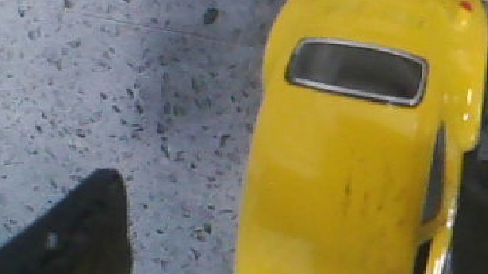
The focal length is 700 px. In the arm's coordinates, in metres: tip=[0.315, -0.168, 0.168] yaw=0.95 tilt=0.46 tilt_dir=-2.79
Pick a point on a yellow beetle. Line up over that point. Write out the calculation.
Yellow beetle: pixel (358, 194)
Spot straight below the gripper: (299, 233)
Error right in the image: about 0.010 m
Error up in the image: about 0.008 m
Image right, in the arm's axes = (cos(yaw), sin(yaw)) = (cos(0.95), sin(0.95)) = (0.582, 0.813)
Image up, in the arm's axes = (-sin(yaw), cos(yaw)) = (-0.813, 0.582)
Move = error right * image right + error up * image up = 0.010 * (0.582, 0.813) + 0.008 * (-0.813, 0.582) = (-0.001, 0.013) m
New position = tip + move = (0.315, -0.168) + (-0.001, 0.013) = (0.314, -0.155) m
Length of the move = sqrt((-0.001)^2 + 0.013^2) = 0.013 m
Lined up before the move (within 0.02 m)? 0.013 < 0.02, so yes
